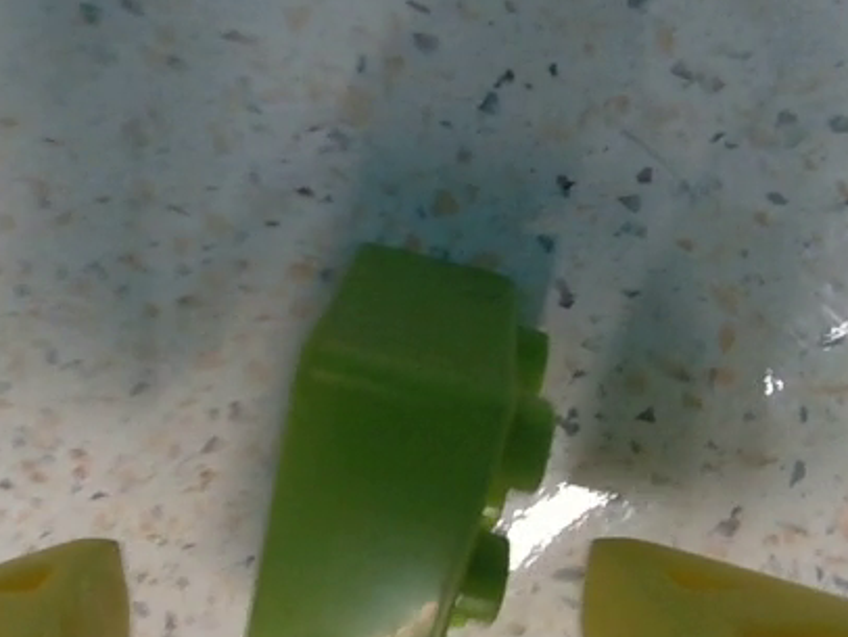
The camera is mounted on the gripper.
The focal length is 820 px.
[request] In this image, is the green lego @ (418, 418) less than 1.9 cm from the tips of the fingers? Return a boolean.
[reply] False
